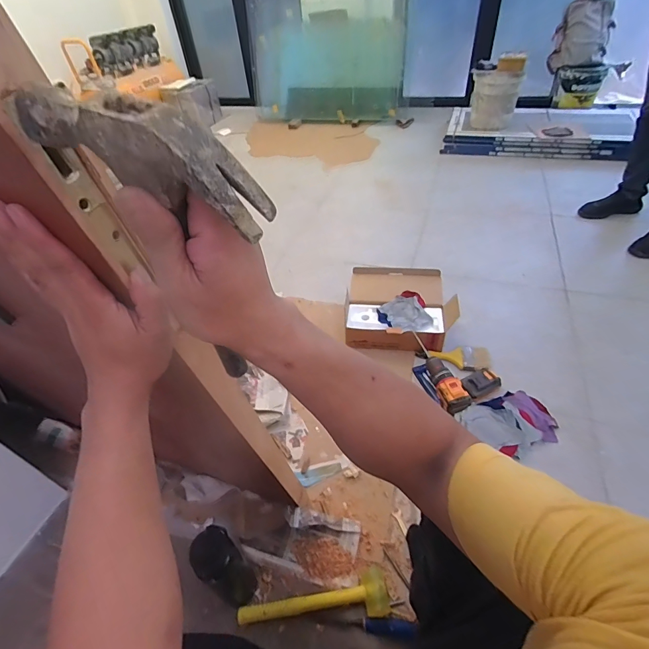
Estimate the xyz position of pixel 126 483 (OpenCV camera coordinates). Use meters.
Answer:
(-0.155, 0.124, 0.292)

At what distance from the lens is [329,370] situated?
284 mm

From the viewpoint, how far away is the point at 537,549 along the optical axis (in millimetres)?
247

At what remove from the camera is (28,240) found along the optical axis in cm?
26.0

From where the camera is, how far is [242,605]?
805mm

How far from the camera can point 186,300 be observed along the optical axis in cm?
21.3

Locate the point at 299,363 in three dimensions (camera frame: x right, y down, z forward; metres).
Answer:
(-0.018, 0.028, 0.268)

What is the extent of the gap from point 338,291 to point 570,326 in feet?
2.823

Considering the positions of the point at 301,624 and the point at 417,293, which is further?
the point at 417,293

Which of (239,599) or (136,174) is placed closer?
(136,174)

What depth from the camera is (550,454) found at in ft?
3.260

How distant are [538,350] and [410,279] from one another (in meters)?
0.498

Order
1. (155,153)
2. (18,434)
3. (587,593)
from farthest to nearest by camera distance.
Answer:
(18,434) → (587,593) → (155,153)

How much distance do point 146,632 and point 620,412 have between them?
127.0cm

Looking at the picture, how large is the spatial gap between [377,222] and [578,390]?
1.278 metres

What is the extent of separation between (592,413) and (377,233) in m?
1.184

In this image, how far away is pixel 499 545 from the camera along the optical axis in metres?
0.265

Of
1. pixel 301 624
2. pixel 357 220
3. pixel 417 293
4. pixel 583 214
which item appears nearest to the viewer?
pixel 301 624

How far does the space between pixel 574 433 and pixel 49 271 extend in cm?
120.4

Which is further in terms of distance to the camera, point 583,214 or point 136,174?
point 583,214

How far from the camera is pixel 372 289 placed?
1402 millimetres

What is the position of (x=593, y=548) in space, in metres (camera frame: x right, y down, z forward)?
(0.164, 0.136, 0.228)

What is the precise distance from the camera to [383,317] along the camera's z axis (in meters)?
1.297
